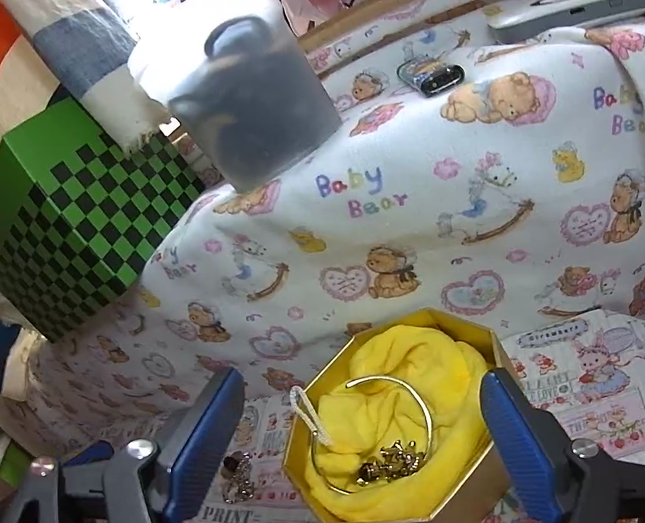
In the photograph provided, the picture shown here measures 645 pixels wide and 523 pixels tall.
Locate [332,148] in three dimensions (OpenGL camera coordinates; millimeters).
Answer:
(4, 54, -174)

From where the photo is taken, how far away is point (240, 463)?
0.245 metres

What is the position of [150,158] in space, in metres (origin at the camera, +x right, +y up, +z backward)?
(-0.137, 0.081, -0.267)

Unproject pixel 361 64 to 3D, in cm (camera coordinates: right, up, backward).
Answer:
(2.4, 13.5, -23.2)

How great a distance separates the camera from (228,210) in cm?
19.7

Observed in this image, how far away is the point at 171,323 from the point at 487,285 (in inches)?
8.46

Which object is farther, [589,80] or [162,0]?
[162,0]

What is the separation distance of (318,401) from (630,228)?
8.04 inches

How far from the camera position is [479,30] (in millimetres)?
195

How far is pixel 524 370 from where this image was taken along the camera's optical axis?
18.1 centimetres

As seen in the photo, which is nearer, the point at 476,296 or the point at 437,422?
the point at 437,422

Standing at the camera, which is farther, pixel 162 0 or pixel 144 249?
pixel 162 0

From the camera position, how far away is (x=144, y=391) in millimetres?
339

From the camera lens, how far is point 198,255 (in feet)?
0.703

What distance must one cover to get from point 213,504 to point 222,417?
0.196 metres

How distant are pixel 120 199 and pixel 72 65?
0.339 feet

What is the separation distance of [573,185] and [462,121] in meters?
0.061

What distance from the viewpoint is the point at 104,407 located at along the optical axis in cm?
40.0

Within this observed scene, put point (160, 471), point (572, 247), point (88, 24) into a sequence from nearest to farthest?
point (160, 471) < point (572, 247) < point (88, 24)

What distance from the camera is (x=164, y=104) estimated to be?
18.5 centimetres

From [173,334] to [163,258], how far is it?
7.4 cm

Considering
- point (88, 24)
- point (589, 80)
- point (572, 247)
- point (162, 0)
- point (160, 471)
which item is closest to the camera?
point (160, 471)

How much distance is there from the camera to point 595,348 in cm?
16.3
